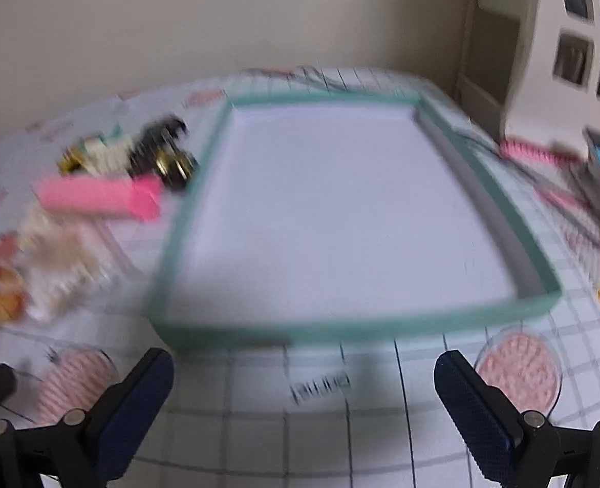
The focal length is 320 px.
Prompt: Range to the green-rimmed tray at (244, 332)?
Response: 5.5 inches.

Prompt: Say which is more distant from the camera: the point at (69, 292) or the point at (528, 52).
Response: Looks like the point at (528, 52).

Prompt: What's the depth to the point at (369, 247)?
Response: I'd say 8.2 inches.

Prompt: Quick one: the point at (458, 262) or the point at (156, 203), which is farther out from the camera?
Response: I'd go with the point at (156, 203).

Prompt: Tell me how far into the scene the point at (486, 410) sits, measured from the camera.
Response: I'd say 2.6 inches.

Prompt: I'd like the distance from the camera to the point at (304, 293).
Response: Looks like 7.3 inches.

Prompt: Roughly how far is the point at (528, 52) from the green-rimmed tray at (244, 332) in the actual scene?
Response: The distance is about 15.6 inches.

